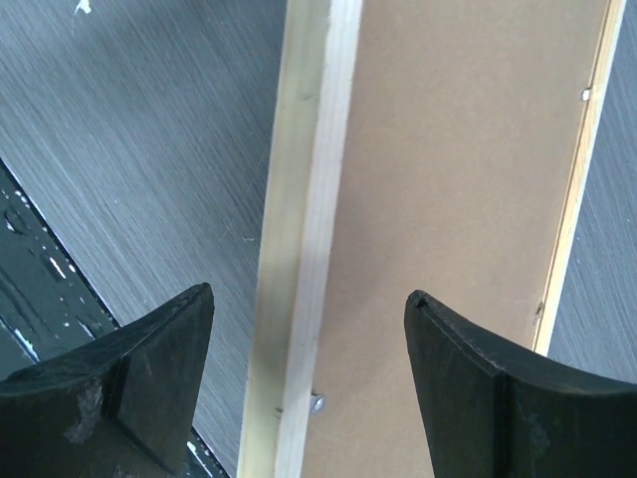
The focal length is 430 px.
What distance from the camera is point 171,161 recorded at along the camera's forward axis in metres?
0.31

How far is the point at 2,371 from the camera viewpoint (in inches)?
11.97

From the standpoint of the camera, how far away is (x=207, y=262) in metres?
0.33

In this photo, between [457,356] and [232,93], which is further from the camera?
[232,93]

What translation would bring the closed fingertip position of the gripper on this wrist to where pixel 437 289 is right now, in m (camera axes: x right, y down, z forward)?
(0.069, 0.008, 0.086)

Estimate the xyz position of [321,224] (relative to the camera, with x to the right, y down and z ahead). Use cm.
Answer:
(0.1, -0.5, 13.8)

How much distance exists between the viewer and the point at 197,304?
5.09 inches

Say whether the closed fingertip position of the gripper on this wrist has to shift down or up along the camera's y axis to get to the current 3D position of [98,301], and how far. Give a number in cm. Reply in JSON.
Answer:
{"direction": "down", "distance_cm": 2.6}

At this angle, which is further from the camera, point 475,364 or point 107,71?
point 107,71

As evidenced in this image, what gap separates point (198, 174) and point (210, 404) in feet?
0.61

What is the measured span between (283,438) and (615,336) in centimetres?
42.5

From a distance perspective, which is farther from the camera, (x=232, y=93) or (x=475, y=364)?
(x=232, y=93)

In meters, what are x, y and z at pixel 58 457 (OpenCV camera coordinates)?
(-0.038, 0.032, 0.061)

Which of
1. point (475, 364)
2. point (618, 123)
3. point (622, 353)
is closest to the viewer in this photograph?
point (475, 364)

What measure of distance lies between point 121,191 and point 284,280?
0.714 feet

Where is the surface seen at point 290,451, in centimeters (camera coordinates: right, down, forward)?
(-1.0, 7.4, 14.8)

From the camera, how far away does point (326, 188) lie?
0.447 feet

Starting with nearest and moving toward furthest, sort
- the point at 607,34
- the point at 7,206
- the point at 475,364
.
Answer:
1. the point at 475,364
2. the point at 7,206
3. the point at 607,34

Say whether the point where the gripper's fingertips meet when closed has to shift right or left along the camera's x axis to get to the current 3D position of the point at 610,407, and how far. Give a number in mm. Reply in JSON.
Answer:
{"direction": "right", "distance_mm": 36}

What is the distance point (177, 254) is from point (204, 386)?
11.1 centimetres

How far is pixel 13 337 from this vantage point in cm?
30.3

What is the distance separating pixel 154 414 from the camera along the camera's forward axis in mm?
96

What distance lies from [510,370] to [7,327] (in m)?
0.34

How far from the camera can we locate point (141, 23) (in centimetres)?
28.9

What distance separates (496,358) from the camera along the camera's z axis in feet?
0.28

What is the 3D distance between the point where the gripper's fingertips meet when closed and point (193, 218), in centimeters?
19.6

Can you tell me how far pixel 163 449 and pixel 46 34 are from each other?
0.29 metres
